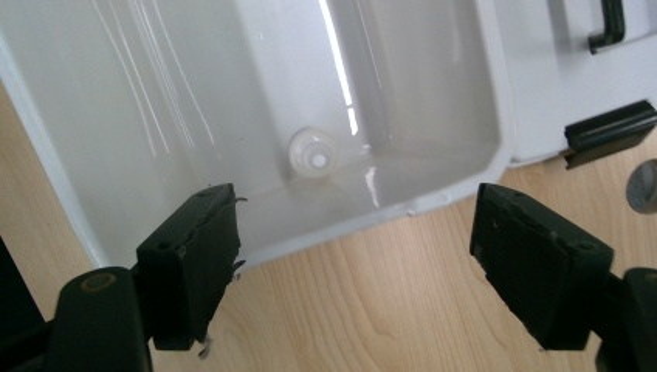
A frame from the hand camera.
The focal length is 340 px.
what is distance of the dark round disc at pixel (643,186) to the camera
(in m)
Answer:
0.290
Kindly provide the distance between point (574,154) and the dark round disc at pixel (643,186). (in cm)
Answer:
9.9
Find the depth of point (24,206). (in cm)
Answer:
24.1
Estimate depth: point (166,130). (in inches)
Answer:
9.5
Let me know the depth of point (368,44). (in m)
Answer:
0.247
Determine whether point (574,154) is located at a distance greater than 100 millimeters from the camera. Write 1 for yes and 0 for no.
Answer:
1
